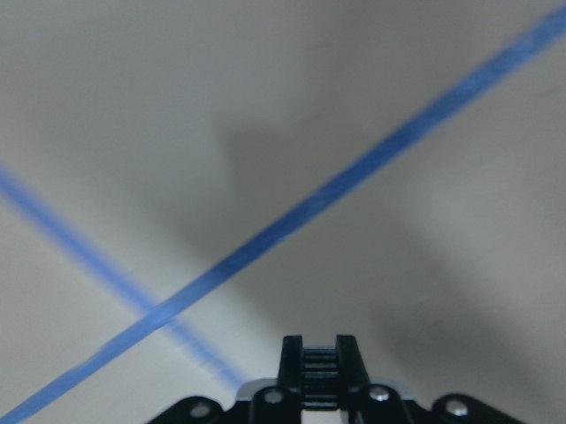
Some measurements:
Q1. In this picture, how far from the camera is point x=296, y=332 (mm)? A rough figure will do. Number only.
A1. 197

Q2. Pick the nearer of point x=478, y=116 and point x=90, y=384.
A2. point x=478, y=116

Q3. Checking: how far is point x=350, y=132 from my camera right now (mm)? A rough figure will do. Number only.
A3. 161

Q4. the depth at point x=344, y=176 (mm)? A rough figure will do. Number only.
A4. 168

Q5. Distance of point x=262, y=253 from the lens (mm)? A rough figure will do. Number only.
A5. 181

